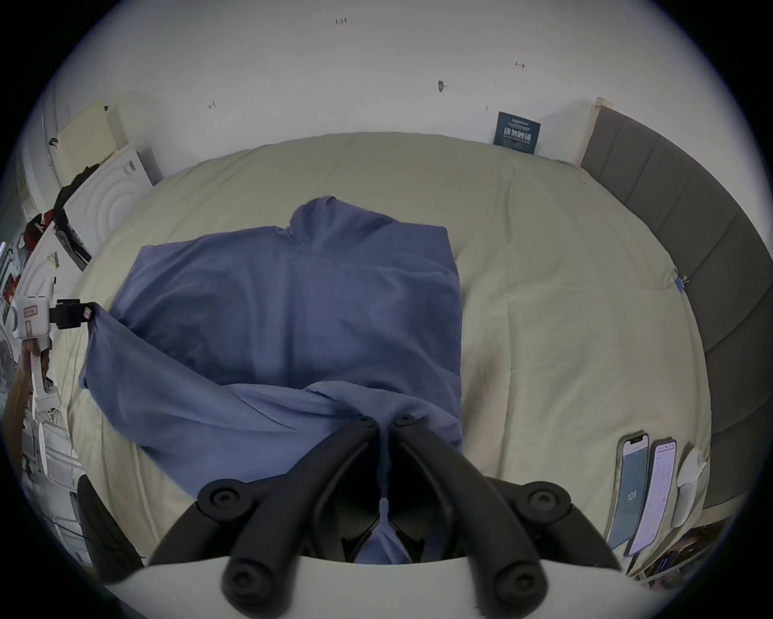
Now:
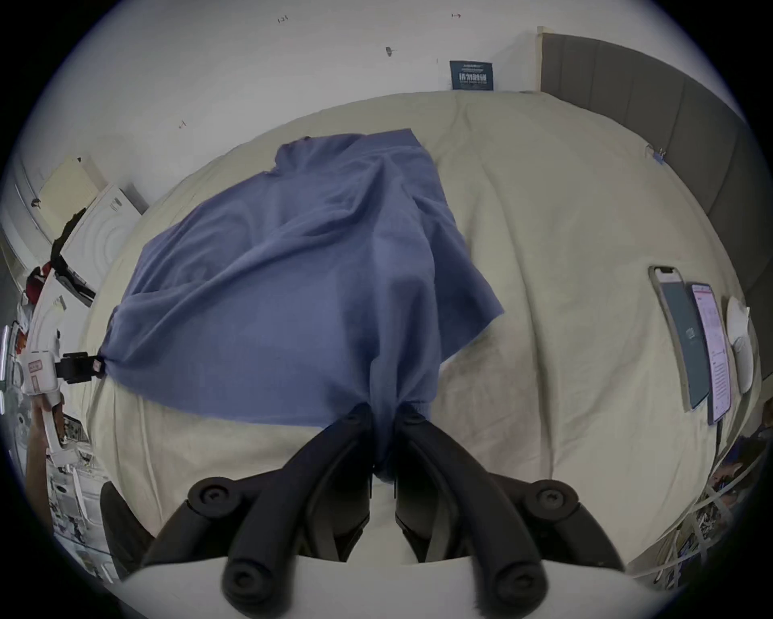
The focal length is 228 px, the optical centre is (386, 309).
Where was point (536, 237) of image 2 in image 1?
[528, 421]
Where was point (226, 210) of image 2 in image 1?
[229, 268]
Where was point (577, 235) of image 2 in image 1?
[567, 417]
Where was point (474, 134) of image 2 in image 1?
[511, 246]
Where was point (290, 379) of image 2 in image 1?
hidden
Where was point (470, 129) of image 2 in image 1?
[508, 234]
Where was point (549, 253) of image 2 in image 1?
[533, 439]
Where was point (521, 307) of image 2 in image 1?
hidden
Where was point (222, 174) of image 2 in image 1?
[236, 188]
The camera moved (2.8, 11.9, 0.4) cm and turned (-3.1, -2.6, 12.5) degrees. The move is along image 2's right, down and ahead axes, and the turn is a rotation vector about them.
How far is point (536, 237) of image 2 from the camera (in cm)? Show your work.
Match in image 1: (528, 421)
Lens distortion: too large to triangulate
Depth by eye ≈ 15.6 cm
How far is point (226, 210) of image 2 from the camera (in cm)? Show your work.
Match in image 1: (229, 268)
Lens distortion: too large to triangulate
Depth by eye ≈ 25.8 cm
